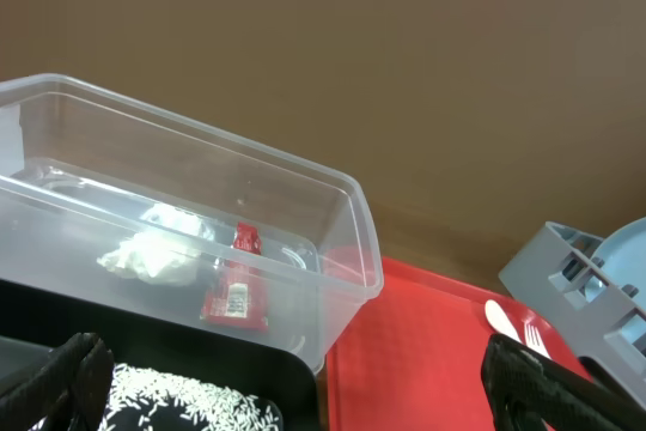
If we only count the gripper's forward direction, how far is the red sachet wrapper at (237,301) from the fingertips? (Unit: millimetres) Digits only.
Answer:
136
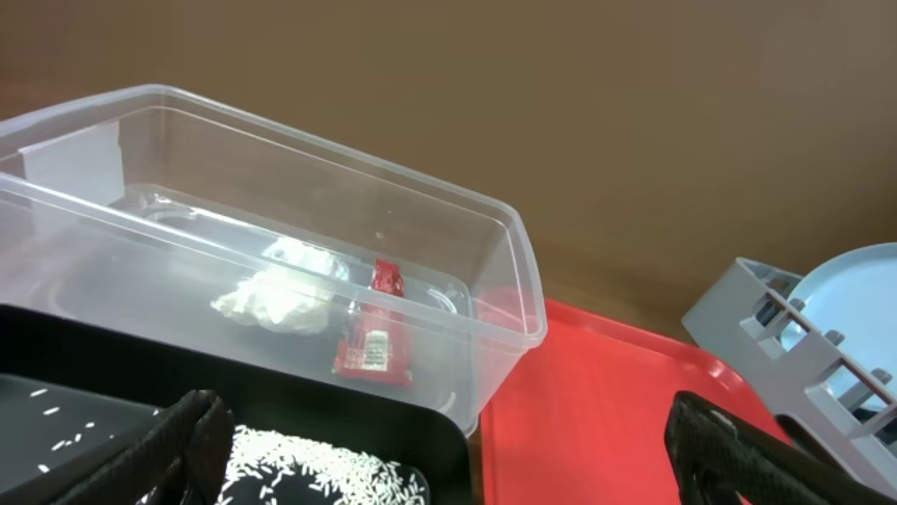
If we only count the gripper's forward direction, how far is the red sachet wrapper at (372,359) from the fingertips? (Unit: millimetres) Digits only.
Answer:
137
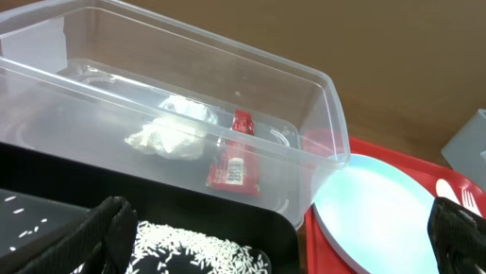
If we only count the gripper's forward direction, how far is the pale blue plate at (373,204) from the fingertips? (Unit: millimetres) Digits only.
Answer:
209
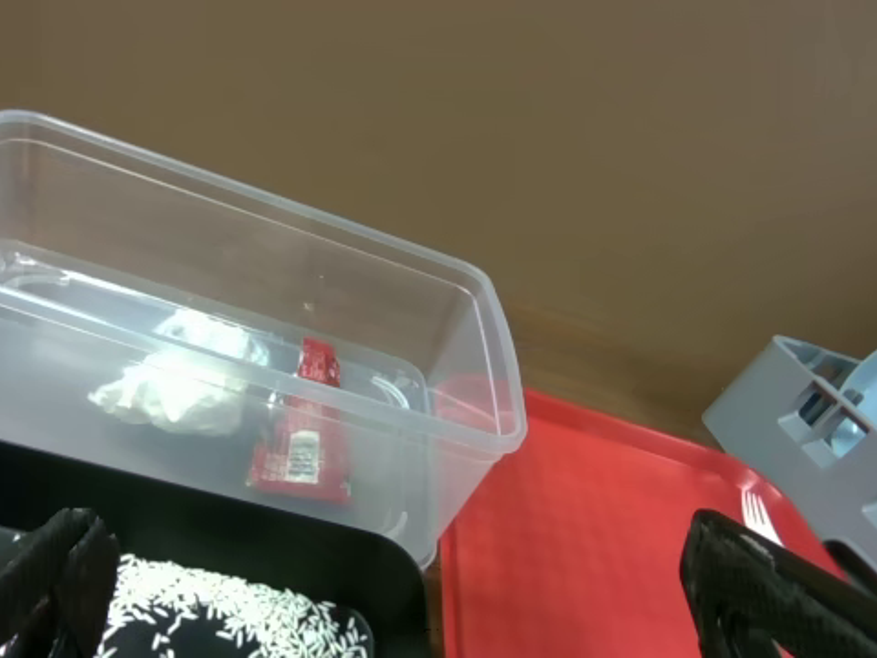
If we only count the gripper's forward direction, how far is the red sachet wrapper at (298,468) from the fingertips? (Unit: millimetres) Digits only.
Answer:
137
